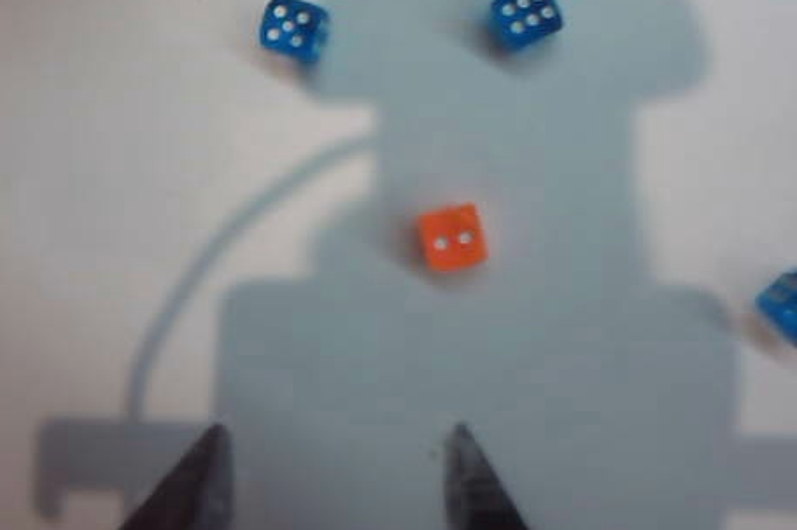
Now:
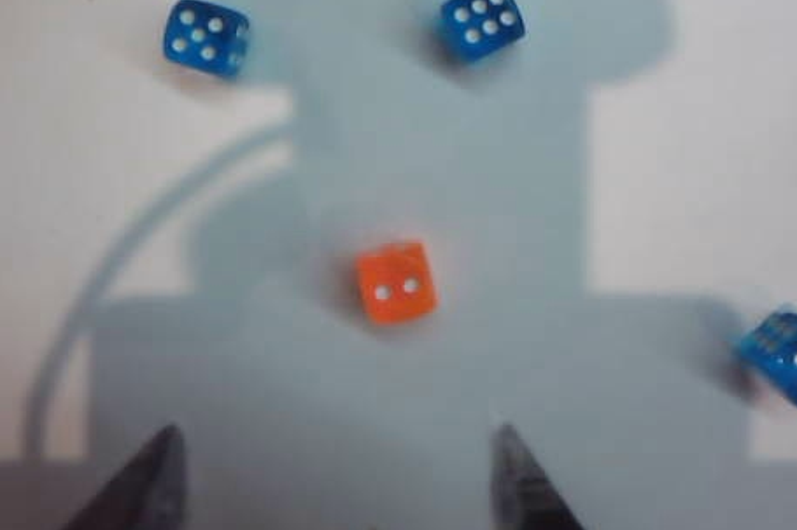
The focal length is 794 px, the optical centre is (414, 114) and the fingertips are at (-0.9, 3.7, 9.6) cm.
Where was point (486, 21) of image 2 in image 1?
[529, 15]
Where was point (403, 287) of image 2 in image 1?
[459, 239]
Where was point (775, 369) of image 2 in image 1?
[783, 319]
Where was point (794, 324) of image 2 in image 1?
out of view
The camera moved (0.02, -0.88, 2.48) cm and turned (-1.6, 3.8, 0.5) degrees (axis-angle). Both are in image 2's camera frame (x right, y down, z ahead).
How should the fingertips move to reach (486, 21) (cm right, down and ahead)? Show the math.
Same point in image 1: (529, 15)
Lens distortion: small
With the camera's turn undone = (529, 15) rotated by (1.6, -3.8, -0.5) degrees = (475, -8)
Shift in y = -8 - 21 = -29 px
Pixels from centre = -8 - 114 = -122 px
Depth = (focal length * move down - pixels from centre * move ahead) / shift = (794 * (-0.88) - (-122) * 2.48) / (-29) = (-698.72 - (-302.56)) / (-29) = -396.16 / (-29) = 13.7 cm
Right of the camera = (x - centre x) * depth / focal length = (486 - 414) * 13.7 / 794 = 1.2 cm
Down from the camera = (y - centre y) * depth / focal length = (21 - 114) * 13.7 / 794 = -1.6 cm
From the fingertips = (right, down, depth) - fingertips = (1.2, -1.6, 13.7) - (-0.9, 3.7, 9.6) = (2.1, -5.3, 4.1) cm
Would closing now pinch that exact spot? no
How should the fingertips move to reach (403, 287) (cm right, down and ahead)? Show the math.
Same point in image 1: (459, 239)
Lens distortion: small
With the camera's turn undone = (459, 239) rotated by (1.6, -3.8, -0.5) degrees = (407, 216)
Shift in y = 216 - 287 = -71 px
Pixels from centre = 216 - 114 = 102 px
Depth = (focal length * move down - pixels from centre * move ahead) / shift = (794 * (-0.88) - 102 * 2.48) / (-71) = (-698.72 - 252.96) / (-71) = -951.68 / (-71) = 13.4 cm
Right of the camera = (x - centre x) * depth / focal length = (403 - 414) * 13.4 / 794 = -0.2 cm
Down from the camera = (y - centre y) * depth / focal length = (287 - 114) * 13.4 / 794 = 2.9 cm
From the fingertips = (right, down, depth) - fingertips = (-0.2, 2.9, 13.4) - (-0.9, 3.7, 9.6) = (0.7, -0.8, 3.8) cm
Would closing now pinch that exact spot? no
